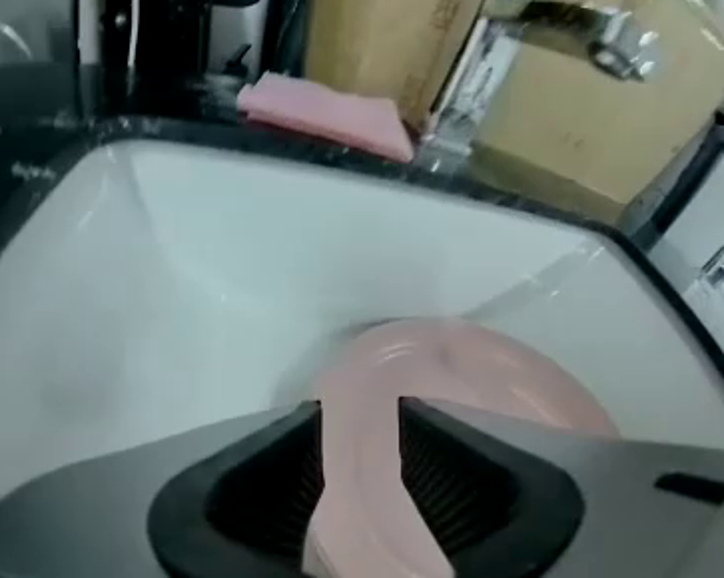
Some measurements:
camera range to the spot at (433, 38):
19.4 cm
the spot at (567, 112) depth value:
25.6 cm
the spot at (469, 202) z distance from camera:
20.1 cm
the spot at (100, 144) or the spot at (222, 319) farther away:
the spot at (222, 319)
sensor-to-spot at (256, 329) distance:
21.6 cm
